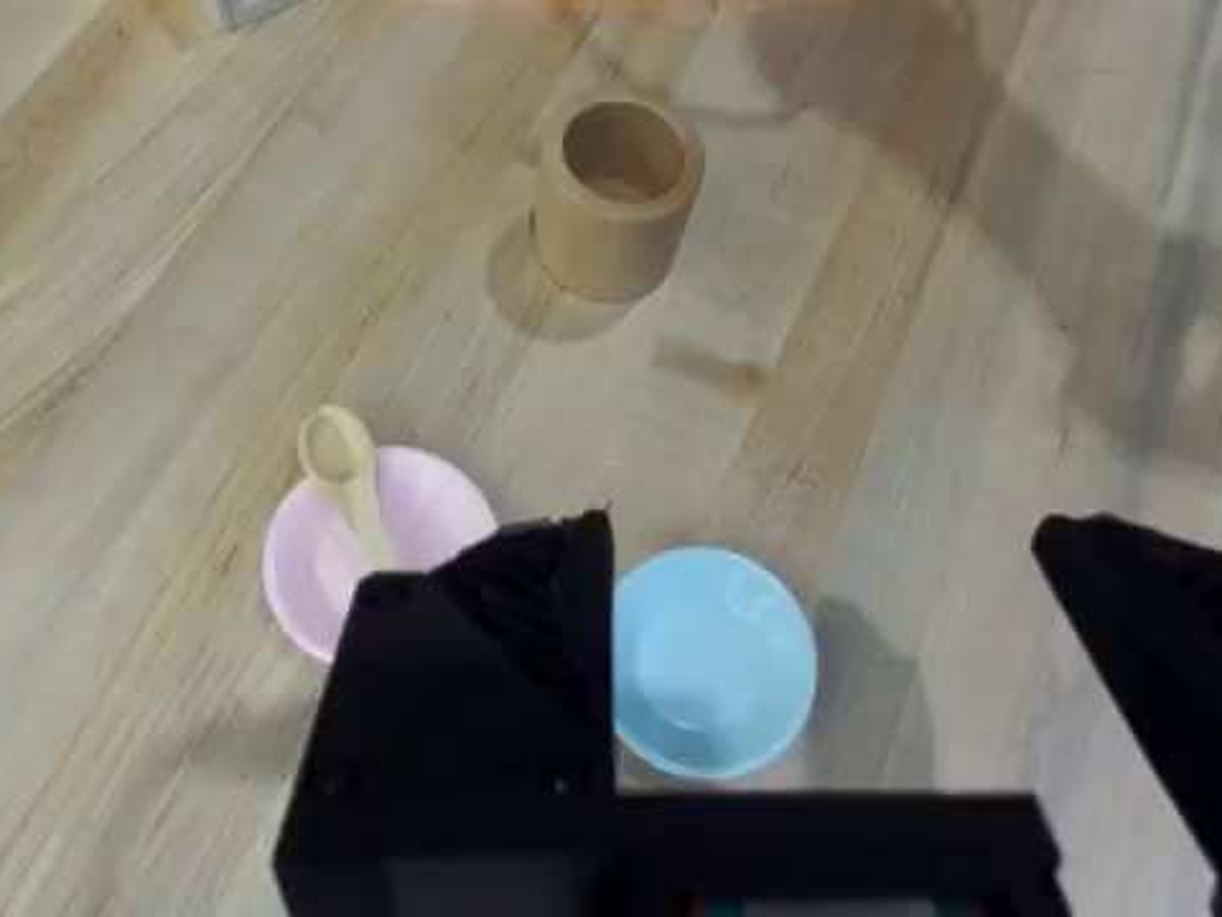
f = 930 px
What depth would a depth sensor at the camera report for the tan cylindrical container @ column 619, row 154? (Unit: metres)
About 0.356 m
More than 0.03 m wide: is that true of the tan cylindrical container @ column 619, row 154? Yes or no?
Yes
In the actual world, the spoon @ column 332, row 436 is how far from the tan cylindrical container @ column 619, row 154? (Unit: metres)
About 0.152 m
How much distance separates the camera from the blue plate @ column 711, row 627? (Unit: metres)
About 0.330 m
camera to the spoon @ column 332, row 436 distance pls
(Unit: metres)
About 0.324 m
